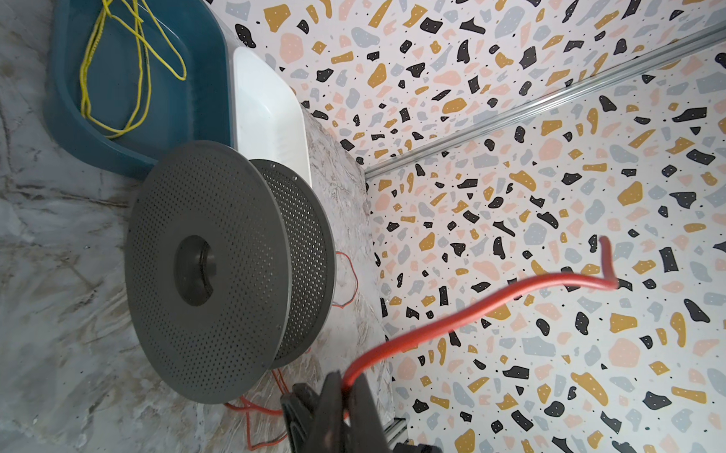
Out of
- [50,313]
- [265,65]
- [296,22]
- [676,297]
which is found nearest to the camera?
[50,313]

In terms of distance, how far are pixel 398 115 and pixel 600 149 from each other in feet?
1.749

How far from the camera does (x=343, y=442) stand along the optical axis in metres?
0.075

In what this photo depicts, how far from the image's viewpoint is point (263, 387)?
38.0cm

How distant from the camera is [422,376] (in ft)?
2.666

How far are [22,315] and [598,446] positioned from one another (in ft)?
3.200

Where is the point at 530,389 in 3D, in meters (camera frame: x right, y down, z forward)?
(0.415, 0.381, 0.717)

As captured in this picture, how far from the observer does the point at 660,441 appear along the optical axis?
60.7cm

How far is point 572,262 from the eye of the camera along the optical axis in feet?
2.450

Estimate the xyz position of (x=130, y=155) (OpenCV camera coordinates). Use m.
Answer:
(-0.202, -0.057, 0.236)

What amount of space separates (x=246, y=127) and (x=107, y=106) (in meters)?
0.207

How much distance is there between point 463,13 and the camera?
579mm

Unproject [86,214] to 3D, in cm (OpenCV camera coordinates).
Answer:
(-25.6, -1.0, 24.9)

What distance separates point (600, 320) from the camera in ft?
2.289

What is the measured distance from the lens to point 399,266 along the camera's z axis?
917 millimetres

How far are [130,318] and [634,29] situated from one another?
1062 millimetres

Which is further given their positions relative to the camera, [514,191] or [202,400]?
[514,191]

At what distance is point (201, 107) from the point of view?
14.76 inches

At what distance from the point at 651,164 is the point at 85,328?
3.571 feet

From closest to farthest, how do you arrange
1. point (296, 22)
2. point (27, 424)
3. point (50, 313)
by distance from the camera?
point (27, 424) → point (50, 313) → point (296, 22)

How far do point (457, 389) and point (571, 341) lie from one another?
302mm

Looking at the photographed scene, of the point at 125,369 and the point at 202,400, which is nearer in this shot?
the point at 202,400

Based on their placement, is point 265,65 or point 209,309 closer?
point 209,309
